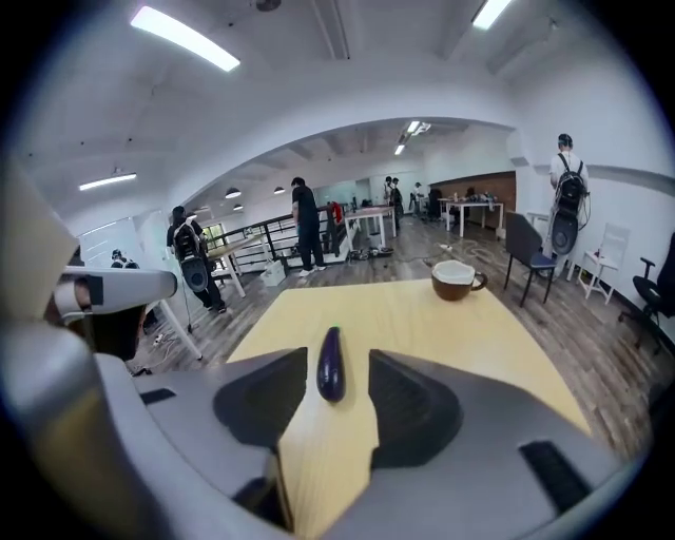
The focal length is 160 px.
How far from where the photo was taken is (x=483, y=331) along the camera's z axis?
0.23m

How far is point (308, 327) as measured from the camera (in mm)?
354

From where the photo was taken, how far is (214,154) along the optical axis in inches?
90.22

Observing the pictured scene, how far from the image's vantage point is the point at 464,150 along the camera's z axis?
3193 mm

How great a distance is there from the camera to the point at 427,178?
4.78 meters

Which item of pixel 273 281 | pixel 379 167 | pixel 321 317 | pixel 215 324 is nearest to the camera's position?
pixel 321 317

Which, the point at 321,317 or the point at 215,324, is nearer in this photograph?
the point at 321,317

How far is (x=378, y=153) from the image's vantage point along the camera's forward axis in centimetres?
466.2

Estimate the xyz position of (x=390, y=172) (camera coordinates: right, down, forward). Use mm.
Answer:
(1788, -3485, 4916)

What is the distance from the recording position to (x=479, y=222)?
12.109 ft

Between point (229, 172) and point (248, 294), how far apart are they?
246.7cm

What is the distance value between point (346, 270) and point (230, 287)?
7.816 feet

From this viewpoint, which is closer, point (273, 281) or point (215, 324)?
point (215, 324)

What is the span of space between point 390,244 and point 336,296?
3189mm

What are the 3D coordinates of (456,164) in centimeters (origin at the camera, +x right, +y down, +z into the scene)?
(364.2, -337.2, 374.9)

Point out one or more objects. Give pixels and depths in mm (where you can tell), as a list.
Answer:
- eggplant [332,364]
- cup [456,280]: 305 mm
- table [443,328]: 272 mm

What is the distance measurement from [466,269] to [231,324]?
2.30 metres

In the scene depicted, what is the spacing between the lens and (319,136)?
213.6 centimetres
